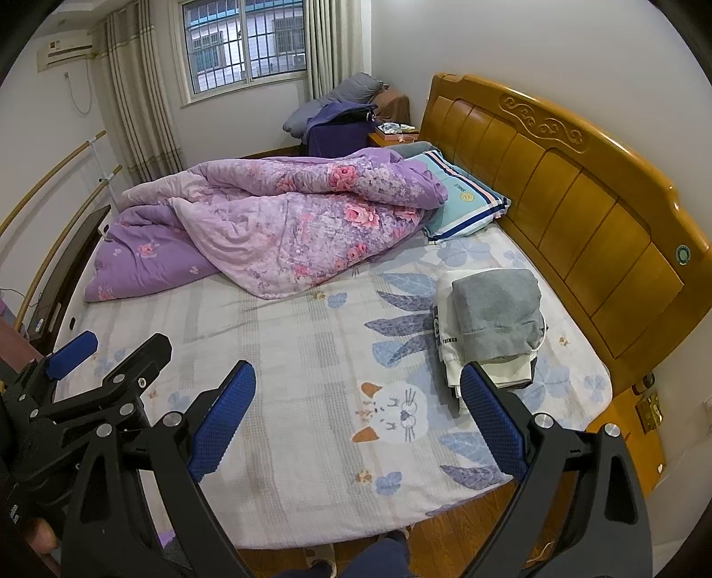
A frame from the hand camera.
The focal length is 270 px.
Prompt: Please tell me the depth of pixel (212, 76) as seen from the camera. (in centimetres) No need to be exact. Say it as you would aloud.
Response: Two hundred thirty-one centimetres

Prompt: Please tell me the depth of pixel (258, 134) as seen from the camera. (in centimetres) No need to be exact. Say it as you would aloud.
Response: Two hundred ninety-one centimetres

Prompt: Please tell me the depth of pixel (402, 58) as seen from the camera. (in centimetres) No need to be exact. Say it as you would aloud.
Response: One hundred seventy-four centimetres

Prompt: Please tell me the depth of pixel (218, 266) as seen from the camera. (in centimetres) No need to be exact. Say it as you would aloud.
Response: Eighty-six centimetres

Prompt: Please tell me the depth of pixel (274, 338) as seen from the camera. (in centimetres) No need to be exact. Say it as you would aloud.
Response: Seventy-four centimetres

